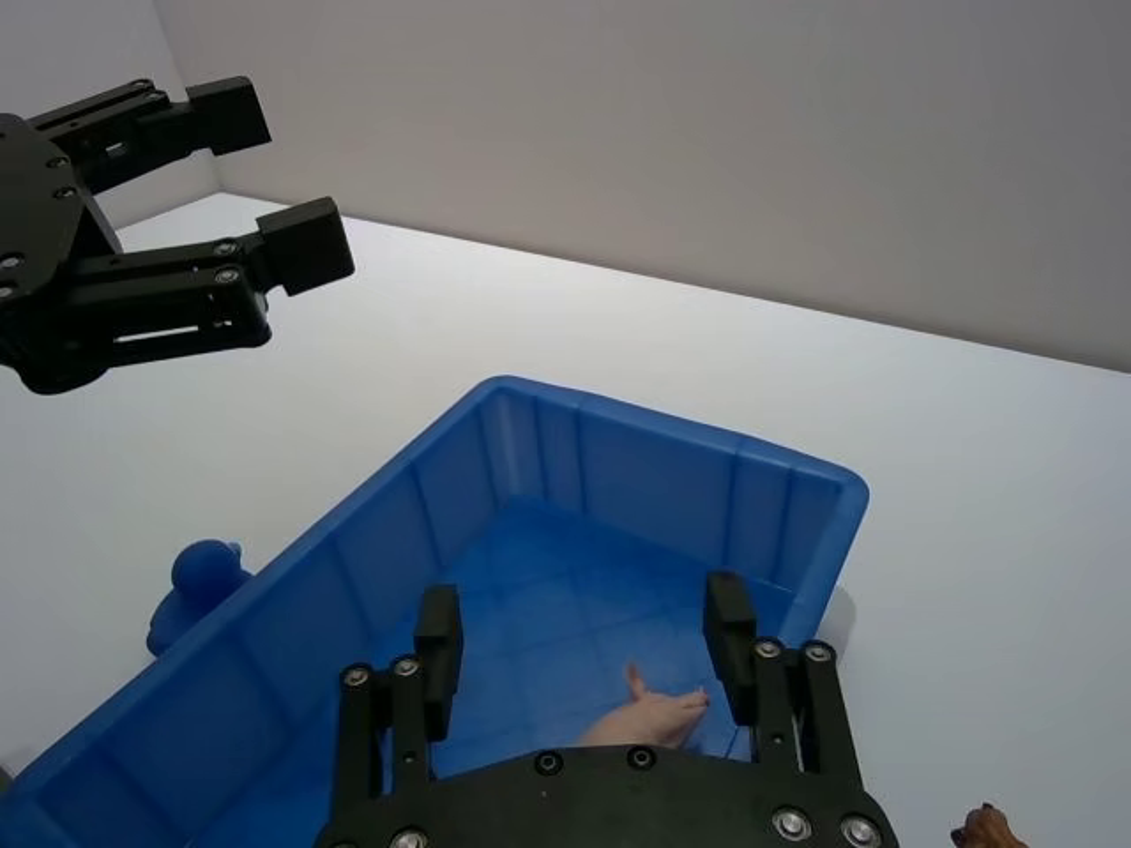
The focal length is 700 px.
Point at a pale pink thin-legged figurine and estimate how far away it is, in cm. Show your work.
Location: (658, 719)
Edges: (623, 705), (682, 743)
Size in pixels = sqrt((682 - 623)**2 + (743 - 705)**2) = 70 px
Real size ~ 2.4 cm
Distance = focal length * real size / size in pixels = 700 * 2.4 / 70 = 24.0 cm
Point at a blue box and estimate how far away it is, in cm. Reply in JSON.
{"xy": [578, 513], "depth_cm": 35.1}
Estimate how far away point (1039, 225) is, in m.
0.409
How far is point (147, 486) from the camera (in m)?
0.415
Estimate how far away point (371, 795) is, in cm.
12.1
